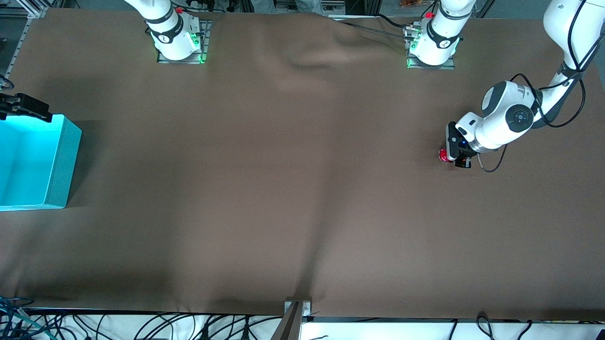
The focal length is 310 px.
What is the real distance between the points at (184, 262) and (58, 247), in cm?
42.5
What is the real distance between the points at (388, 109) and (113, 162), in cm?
103.4
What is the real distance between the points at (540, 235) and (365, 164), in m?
0.625
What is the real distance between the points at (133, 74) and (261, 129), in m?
0.573
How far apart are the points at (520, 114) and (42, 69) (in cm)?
168.0
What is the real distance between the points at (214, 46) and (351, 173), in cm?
77.3
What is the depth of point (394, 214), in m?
1.052
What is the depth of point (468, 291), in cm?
97.7
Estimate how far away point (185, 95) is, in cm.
119.8
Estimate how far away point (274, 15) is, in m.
1.315
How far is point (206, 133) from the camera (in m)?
1.152
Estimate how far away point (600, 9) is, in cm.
64.0
